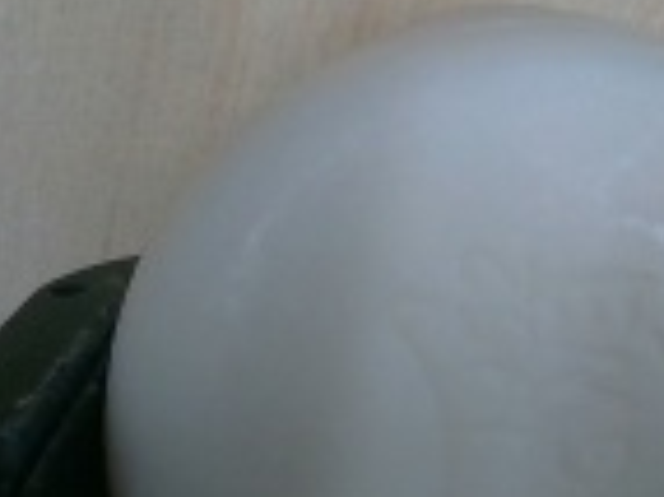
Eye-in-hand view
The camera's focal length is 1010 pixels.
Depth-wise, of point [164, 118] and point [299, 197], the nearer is point [299, 197].
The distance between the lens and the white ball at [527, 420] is 3 inches.
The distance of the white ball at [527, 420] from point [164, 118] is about 3 inches.
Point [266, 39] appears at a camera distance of 5 inches.
